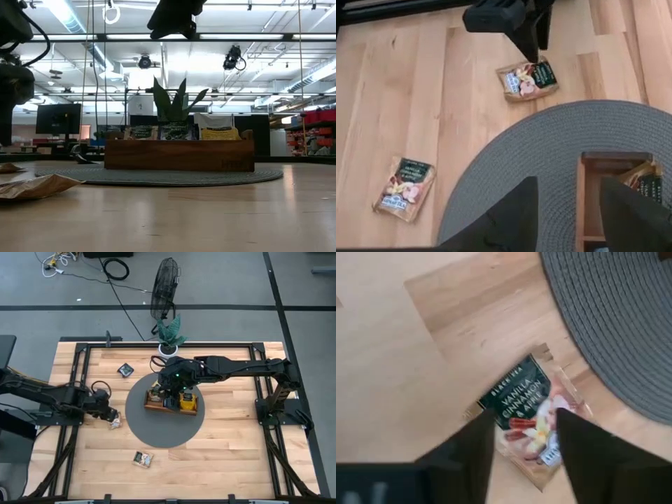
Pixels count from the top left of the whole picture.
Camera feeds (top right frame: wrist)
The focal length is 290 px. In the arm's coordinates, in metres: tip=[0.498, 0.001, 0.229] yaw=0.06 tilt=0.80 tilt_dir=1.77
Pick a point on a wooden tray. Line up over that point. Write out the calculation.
Wooden tray: at (582, 199)
Where the gripper would land: (581, 238)
Error right in the picture: about 0.002 m
Error up in the picture: about 0.037 m
Picture right, in the arm's axes = (cos(yaw), sin(yaw)) = (cos(0.06), sin(0.06)) = (0.998, 0.060)
Picture up, in the arm's axes = (-sin(yaw), cos(yaw)) = (-0.060, 0.998)
Move = error right * picture right + error up * picture up = 0.002 * (0.998, 0.060) + 0.037 * (-0.060, 0.998) = (0.000, 0.037) m
New position = tip + move = (0.498, 0.001) + (0.000, 0.037) = (0.498, 0.038) m
Distance to move = sqrt(0.000^2 + 0.037^2) = 0.037 m
Lined up before the move (within 0.02 m)? 0.037 >= 0.02, so no
